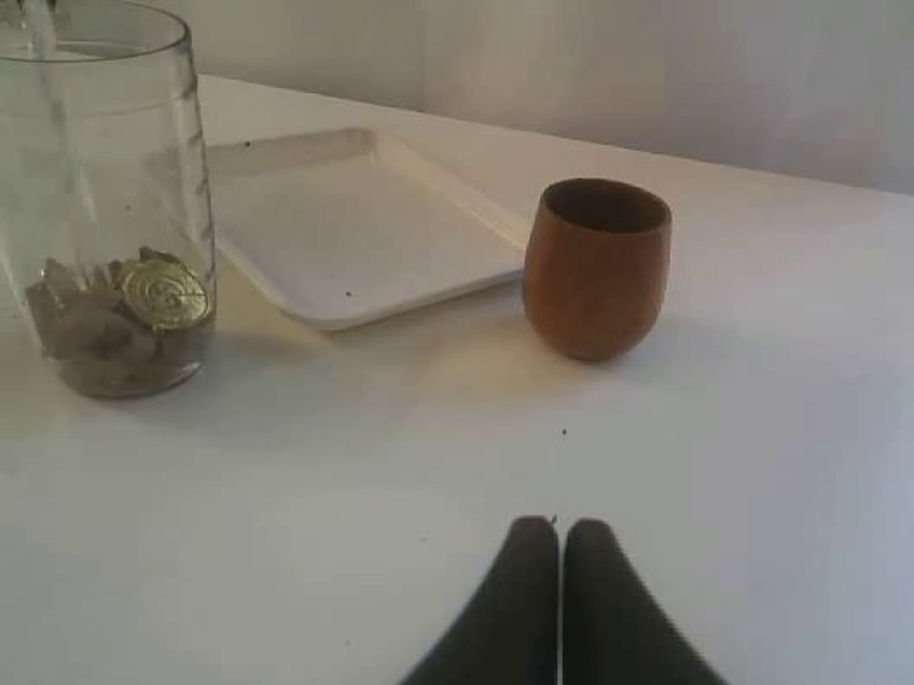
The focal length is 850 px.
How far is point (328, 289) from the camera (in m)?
0.472
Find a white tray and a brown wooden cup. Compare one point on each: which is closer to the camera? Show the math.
White tray: pixel (343, 224), depth ≈ 53.8 cm
Brown wooden cup: pixel (598, 251), depth ≈ 39.7 cm
Comparison: 39.7 < 53.8
Closer to the camera: brown wooden cup
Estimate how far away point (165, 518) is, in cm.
32.6
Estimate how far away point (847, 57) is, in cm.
66.4
